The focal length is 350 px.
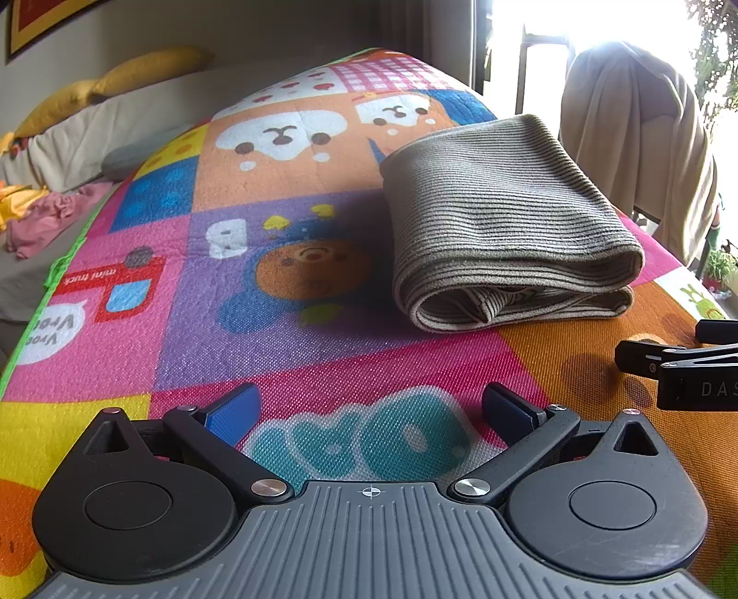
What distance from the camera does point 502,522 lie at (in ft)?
0.165

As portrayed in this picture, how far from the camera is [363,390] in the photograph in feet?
0.522

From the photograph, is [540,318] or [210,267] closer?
[540,318]

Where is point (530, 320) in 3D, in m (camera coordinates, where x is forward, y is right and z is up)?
(0.193, 0.097, -0.008)

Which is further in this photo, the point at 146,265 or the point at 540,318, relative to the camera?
the point at 146,265

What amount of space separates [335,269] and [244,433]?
0.444 feet

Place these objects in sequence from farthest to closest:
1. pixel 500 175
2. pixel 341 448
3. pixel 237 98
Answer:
1. pixel 237 98
2. pixel 500 175
3. pixel 341 448

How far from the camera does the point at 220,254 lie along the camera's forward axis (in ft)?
0.847

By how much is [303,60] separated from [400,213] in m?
1.157

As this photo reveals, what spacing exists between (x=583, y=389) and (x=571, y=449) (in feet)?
0.292

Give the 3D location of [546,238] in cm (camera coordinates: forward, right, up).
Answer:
(16.9, 9.6, 3.8)

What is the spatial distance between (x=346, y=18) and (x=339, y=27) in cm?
5.0

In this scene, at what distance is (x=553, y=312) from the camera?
18.7cm

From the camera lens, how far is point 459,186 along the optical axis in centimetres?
19.4

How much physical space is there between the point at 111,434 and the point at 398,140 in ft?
1.248

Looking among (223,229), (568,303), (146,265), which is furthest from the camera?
(223,229)

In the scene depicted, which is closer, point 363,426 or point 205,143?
point 363,426

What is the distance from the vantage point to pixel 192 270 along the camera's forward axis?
240mm

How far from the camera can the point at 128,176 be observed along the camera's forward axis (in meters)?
0.342

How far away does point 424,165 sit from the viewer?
0.730 feet

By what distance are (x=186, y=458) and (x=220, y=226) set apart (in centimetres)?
24.1

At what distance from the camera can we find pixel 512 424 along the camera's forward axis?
11.0 cm

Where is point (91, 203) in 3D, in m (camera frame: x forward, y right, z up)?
(0.599, -0.662, 0.248)
